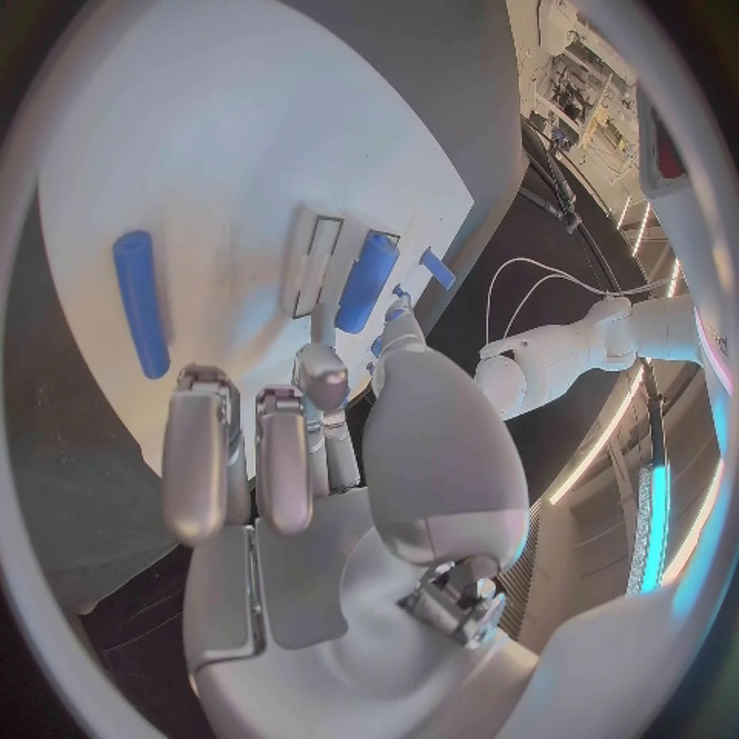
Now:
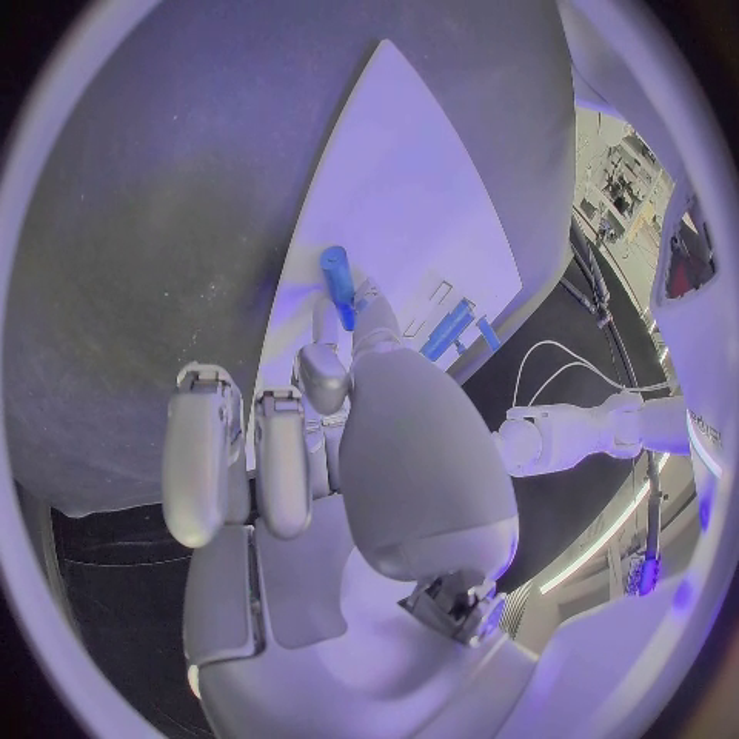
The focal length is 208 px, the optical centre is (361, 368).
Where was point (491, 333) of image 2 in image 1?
[444, 270]
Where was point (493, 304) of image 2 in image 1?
[437, 233]
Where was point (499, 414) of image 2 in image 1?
[472, 356]
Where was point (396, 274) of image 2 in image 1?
[231, 249]
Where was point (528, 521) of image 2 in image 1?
[524, 448]
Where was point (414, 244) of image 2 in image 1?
[236, 189]
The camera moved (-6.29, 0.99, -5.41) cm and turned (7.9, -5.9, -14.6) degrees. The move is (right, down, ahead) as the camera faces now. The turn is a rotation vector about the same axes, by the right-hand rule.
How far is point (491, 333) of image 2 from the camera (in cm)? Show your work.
Same point in image 1: (444, 270)
Lens distortion: too large to triangulate
Estimated depth ≈ 26.1 cm
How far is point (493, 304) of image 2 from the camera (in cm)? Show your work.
Same point in image 1: (437, 233)
Lens distortion: too large to triangulate
Estimated depth ≈ 27.8 cm
